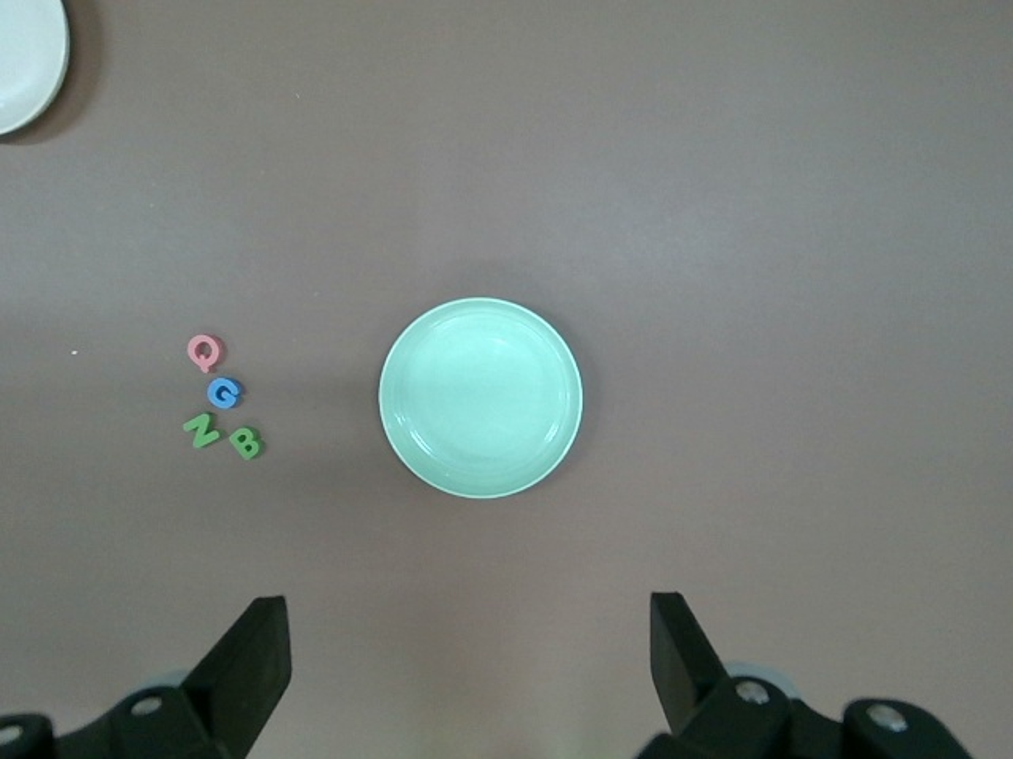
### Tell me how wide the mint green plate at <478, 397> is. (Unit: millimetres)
199 mm

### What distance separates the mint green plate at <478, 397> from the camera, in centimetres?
61.6 cm

